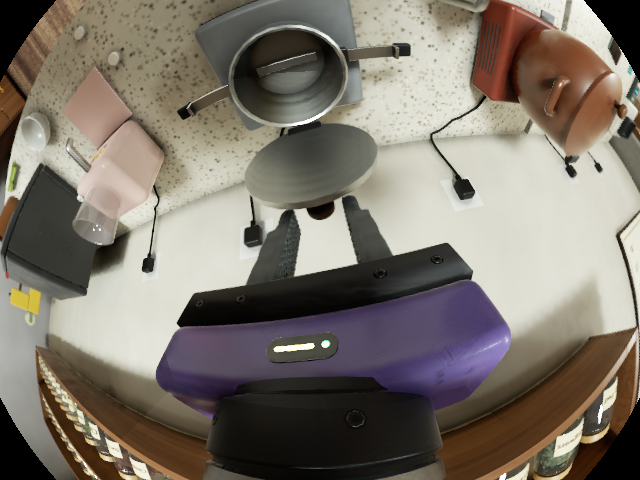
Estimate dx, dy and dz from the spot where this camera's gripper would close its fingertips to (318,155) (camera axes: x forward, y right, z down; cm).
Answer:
(-0.8, -0.2, -5.2)

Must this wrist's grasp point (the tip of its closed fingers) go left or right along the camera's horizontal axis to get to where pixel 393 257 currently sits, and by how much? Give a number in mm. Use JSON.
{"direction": "right", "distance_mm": 26}

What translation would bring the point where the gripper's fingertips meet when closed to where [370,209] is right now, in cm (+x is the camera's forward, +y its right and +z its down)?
(21.4, 9.6, -3.7)

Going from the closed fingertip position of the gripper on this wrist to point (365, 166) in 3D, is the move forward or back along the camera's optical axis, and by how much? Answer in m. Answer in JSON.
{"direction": "back", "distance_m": 0.030}

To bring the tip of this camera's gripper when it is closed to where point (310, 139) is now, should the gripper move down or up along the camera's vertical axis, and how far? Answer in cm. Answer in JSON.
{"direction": "up", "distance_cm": 7.9}

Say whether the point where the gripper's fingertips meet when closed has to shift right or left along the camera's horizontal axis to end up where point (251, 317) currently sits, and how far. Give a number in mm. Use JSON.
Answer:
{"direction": "left", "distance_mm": 23}

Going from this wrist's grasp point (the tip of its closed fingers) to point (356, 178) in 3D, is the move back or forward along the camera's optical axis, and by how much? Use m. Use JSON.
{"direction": "back", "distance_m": 0.036}

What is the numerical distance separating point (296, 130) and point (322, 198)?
119mm

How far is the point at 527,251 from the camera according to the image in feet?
0.947

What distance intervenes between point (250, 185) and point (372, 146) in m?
0.110

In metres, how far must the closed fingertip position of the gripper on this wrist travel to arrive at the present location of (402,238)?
0.230

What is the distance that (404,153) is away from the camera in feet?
1.448

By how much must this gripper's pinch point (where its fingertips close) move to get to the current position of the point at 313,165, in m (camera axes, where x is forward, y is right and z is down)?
(-0.015, -0.006, -0.040)

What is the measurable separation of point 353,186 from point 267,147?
0.116 m

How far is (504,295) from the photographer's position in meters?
0.274

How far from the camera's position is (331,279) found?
0.237ft

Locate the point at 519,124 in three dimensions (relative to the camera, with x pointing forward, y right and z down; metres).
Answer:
(0.368, 0.586, -0.339)

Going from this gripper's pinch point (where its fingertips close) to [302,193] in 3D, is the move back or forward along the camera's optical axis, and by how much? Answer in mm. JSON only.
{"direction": "back", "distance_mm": 33}

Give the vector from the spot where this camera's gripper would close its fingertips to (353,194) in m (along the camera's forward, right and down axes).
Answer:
(0.236, 0.067, -0.070)

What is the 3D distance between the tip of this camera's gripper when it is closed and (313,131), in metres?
0.096
